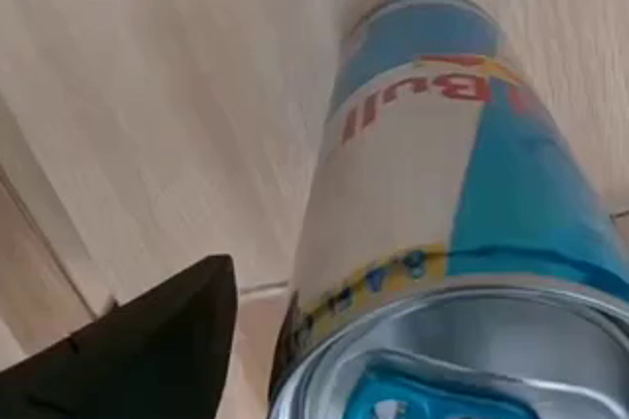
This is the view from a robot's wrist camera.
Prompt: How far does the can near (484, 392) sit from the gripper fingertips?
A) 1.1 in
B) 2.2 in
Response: A)

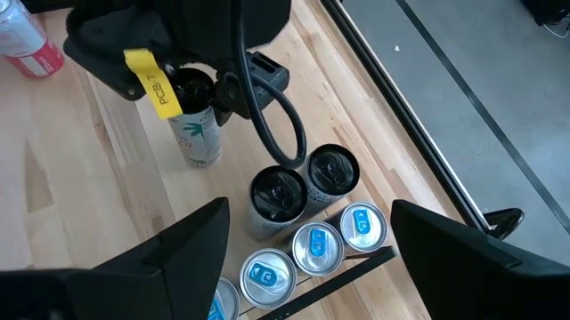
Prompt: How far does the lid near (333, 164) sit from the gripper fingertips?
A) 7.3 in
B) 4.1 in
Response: A)

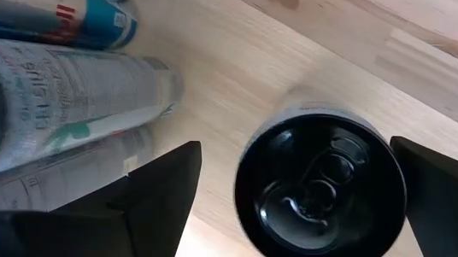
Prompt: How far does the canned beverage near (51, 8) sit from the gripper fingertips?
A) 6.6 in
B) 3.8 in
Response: A)

